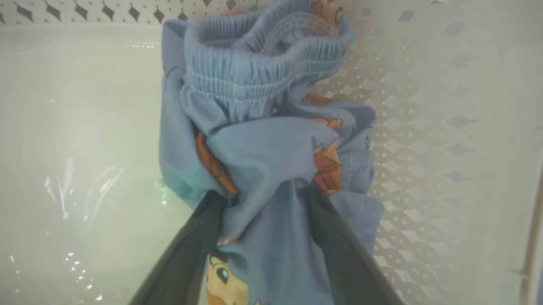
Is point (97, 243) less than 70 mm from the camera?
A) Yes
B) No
B
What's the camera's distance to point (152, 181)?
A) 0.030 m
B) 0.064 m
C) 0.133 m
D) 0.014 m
C
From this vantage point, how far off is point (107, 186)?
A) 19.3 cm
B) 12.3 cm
B
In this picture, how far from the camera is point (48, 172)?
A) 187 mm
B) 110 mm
B
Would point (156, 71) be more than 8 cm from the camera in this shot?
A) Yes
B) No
A
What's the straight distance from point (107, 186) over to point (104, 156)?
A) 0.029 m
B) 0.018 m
B
